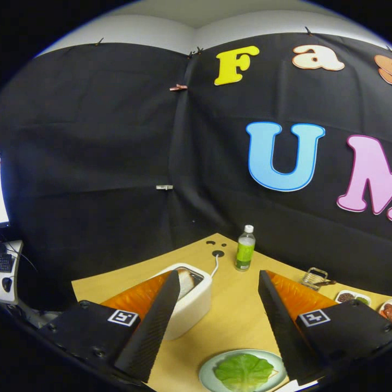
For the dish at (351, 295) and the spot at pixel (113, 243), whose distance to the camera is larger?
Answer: The spot at pixel (113, 243)
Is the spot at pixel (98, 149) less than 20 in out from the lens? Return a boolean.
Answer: False
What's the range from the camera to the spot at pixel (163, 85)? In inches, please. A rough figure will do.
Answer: Around 35 in
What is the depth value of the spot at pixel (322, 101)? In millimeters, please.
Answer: Around 439 mm
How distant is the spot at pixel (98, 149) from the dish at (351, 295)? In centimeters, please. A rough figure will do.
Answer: Around 127 cm
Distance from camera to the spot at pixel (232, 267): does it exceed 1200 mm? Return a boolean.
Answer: False
